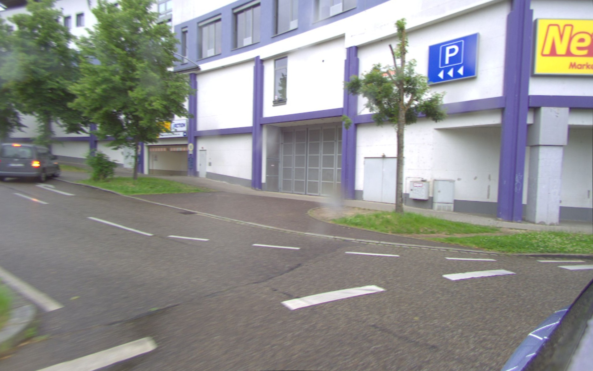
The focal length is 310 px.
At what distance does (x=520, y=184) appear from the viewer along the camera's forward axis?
11.0 meters

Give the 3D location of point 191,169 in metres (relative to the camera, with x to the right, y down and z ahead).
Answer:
(-8.12, -0.96, 24.61)

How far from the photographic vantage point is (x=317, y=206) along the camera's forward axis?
12249 millimetres

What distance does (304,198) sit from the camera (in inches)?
608

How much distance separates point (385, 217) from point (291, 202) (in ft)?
14.8

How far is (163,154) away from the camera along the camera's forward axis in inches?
1200

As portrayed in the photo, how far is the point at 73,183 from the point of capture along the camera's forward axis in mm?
15767

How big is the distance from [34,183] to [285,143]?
46.2 feet

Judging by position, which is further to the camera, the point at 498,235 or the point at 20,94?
the point at 20,94

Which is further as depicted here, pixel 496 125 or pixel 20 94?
pixel 20 94

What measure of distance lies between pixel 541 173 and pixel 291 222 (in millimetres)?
9184

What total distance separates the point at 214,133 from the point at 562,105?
1952 centimetres

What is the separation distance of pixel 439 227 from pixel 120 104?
15.1 m

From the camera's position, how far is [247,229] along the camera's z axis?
318 inches

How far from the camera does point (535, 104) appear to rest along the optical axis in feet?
36.0

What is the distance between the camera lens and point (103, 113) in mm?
16502

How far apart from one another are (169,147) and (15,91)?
11.9m

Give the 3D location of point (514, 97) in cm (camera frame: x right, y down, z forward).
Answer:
(787, -286, 1086)

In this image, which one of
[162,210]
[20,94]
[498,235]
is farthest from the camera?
[20,94]

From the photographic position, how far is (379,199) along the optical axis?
15114 mm

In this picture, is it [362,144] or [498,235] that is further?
[362,144]

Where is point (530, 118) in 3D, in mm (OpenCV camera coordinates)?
(8637, -2217, 11142)

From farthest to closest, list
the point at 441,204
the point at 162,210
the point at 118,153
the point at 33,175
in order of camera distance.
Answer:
the point at 118,153
the point at 33,175
the point at 441,204
the point at 162,210
